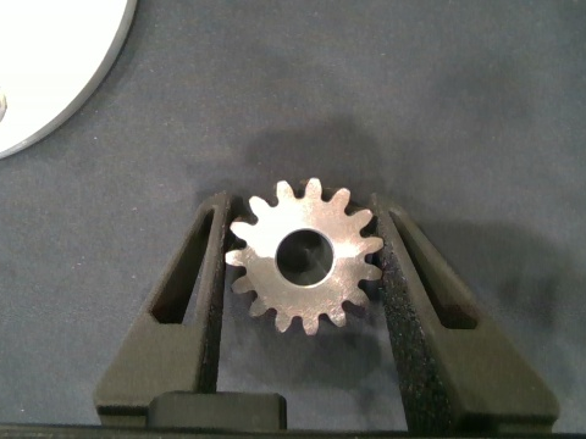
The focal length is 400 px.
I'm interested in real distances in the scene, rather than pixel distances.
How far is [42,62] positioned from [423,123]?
12.0 cm

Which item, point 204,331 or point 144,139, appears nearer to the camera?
point 204,331

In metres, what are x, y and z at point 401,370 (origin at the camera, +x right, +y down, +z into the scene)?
(0.025, 0.036, 0.095)

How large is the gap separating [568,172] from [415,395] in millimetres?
103

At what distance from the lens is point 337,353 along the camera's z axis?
0.448ft

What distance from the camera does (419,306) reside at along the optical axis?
8.4 cm

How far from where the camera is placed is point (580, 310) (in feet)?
0.480

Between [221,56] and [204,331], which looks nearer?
[204,331]

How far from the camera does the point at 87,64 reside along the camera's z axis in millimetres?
113

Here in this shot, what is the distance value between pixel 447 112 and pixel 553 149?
39mm

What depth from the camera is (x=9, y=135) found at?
113 mm

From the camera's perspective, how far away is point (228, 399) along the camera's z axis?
0.199ft

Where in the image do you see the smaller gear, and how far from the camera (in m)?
(303,257), 0.127 m

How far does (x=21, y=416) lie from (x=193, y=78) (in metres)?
0.127

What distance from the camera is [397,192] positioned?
13.4 centimetres

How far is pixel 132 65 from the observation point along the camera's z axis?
4.77 inches

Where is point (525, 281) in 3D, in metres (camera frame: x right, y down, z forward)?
(0.081, 0.021, 0.143)

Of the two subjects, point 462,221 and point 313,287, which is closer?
point 313,287
